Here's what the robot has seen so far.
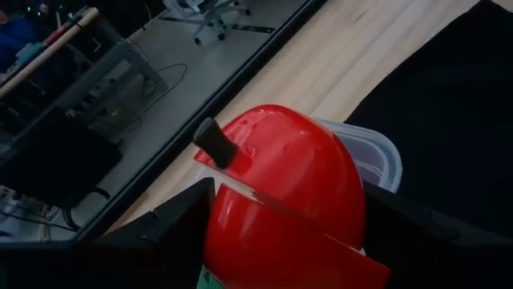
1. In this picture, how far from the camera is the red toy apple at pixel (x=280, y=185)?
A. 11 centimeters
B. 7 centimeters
B
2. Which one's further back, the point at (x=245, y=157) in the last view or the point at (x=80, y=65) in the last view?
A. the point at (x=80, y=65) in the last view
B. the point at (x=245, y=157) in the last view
A
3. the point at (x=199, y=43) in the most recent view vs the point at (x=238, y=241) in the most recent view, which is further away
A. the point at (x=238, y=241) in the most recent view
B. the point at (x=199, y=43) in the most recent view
B
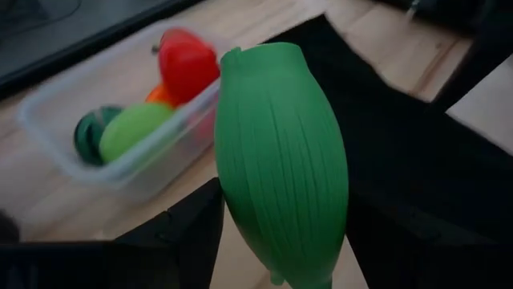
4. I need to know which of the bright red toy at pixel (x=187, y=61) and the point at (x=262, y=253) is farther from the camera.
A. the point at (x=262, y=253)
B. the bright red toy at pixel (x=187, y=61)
B
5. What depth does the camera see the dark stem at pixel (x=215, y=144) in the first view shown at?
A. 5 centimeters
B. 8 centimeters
B
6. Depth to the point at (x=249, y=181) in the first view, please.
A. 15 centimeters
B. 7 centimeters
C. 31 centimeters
B
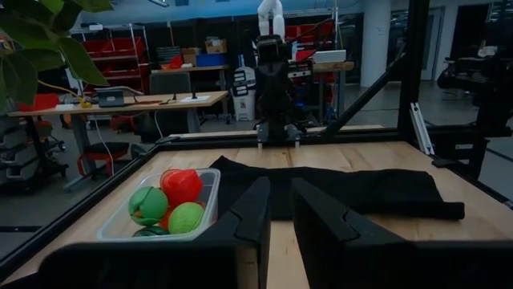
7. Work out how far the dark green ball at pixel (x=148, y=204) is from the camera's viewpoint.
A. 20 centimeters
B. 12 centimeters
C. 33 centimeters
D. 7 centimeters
C
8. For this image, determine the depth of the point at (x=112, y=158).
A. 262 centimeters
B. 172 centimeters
A
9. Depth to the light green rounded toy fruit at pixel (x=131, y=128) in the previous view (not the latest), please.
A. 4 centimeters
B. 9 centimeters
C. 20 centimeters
C
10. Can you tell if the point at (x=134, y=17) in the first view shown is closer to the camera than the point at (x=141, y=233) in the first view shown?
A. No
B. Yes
A
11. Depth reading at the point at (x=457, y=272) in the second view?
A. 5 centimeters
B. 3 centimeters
A
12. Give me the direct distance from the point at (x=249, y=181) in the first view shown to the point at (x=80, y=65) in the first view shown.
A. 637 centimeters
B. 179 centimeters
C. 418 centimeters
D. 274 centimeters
D
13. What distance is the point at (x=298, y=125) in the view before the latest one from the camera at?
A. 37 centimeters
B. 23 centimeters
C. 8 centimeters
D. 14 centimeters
C
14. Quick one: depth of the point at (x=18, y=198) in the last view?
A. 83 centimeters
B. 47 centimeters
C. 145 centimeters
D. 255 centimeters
D
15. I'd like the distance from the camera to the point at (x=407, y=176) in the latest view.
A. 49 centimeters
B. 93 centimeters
A
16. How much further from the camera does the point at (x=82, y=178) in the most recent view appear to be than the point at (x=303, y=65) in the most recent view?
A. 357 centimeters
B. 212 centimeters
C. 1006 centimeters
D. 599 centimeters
B
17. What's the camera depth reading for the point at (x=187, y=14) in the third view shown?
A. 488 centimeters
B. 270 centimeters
A
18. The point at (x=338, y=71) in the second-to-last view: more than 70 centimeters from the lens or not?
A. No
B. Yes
A
